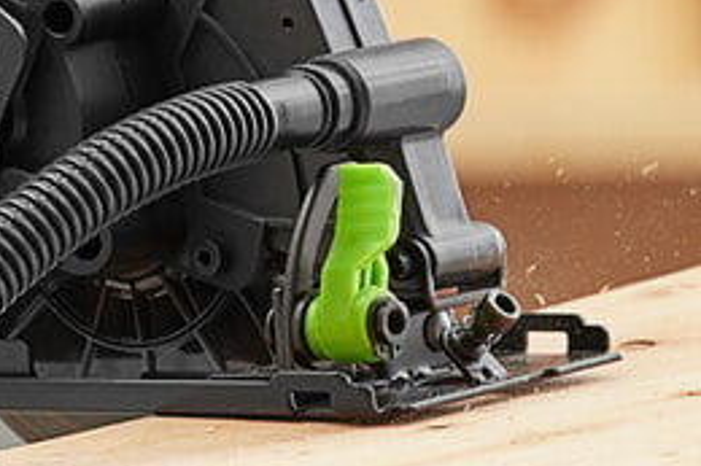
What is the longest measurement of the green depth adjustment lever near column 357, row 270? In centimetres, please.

5.5 cm

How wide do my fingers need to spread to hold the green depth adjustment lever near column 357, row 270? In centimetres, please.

1.9 cm

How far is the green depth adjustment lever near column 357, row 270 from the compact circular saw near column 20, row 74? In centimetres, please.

10.9 cm

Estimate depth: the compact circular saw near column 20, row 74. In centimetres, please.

130.2 cm

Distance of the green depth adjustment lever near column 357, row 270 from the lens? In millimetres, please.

1275 mm

